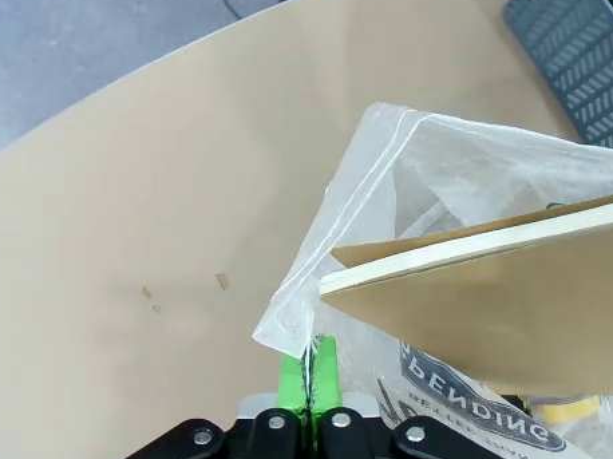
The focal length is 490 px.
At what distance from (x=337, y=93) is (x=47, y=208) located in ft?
0.84

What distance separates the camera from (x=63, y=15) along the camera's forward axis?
4.471 ft

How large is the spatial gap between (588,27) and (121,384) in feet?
1.43

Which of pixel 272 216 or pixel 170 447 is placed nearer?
pixel 170 447

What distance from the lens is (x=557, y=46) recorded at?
12.97 inches

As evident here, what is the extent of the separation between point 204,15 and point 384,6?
3.774 feet

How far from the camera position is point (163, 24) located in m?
1.37

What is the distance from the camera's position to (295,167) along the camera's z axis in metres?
0.38

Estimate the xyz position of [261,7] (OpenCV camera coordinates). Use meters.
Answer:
(-0.140, -0.690, 1.399)

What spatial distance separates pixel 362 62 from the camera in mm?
397

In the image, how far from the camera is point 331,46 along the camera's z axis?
0.40 metres

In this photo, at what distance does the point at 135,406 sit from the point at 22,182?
8.04 inches

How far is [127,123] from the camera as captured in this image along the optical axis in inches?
14.63

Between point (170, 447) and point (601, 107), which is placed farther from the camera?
point (601, 107)

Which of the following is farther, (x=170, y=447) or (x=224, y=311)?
(x=224, y=311)

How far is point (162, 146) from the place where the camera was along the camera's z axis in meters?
0.37

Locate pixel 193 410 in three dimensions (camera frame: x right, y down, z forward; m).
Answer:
(-0.085, 0.135, 0.340)

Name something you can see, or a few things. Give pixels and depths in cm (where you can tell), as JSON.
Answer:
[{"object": "tan-brown spiral notebook", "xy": [509, 297]}, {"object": "desk", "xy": [95, 257], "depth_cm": 35.2}]
